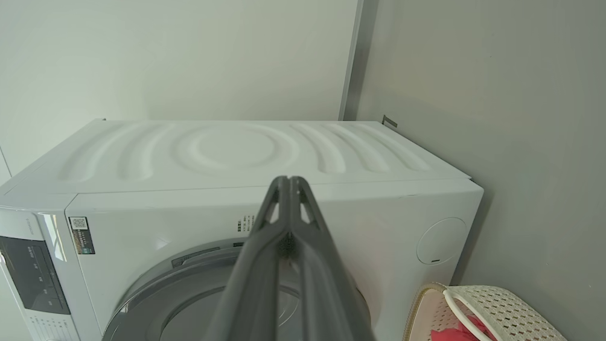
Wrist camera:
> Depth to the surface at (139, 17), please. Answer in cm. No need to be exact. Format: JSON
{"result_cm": 63}
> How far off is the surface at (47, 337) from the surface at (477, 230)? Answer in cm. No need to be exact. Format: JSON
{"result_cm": 69}
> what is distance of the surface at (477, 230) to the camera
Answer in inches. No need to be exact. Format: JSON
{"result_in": 22}
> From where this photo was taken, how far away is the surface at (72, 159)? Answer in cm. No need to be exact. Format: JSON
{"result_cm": 41}
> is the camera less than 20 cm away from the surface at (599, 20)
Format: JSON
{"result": false}
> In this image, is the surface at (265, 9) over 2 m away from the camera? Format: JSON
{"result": false}
